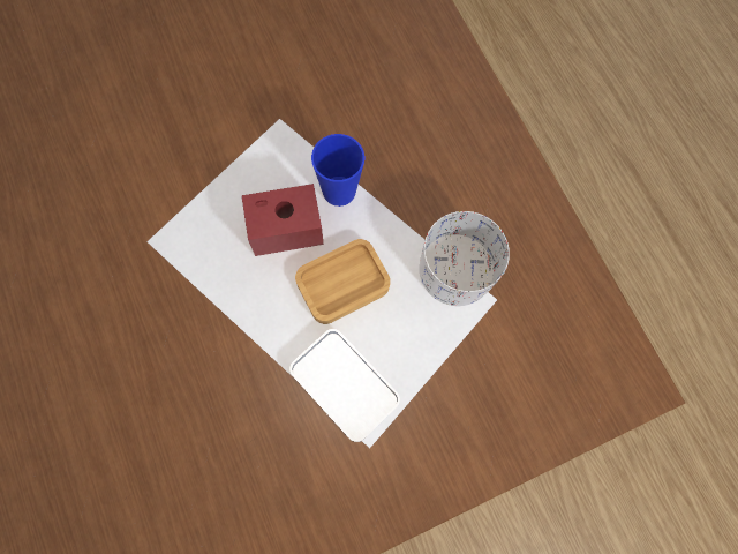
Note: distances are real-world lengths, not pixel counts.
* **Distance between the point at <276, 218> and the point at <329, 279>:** 0.125 metres
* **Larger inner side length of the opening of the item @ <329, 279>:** 0.113 metres
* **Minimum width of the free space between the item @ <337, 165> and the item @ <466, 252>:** 0.130 metres
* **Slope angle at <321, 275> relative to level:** 0°
